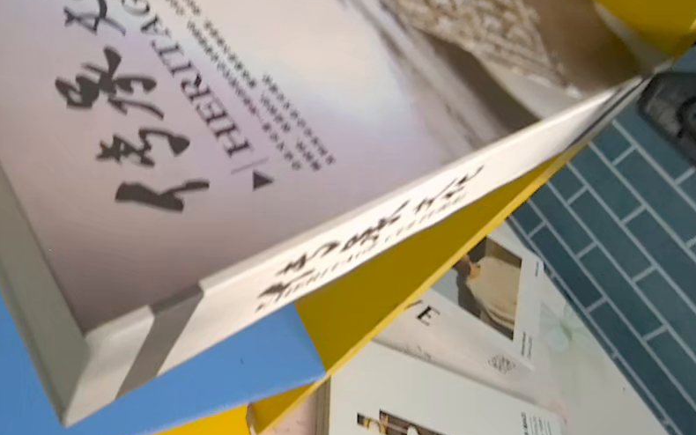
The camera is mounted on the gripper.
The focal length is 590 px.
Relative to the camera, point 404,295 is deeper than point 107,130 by 12 inches.
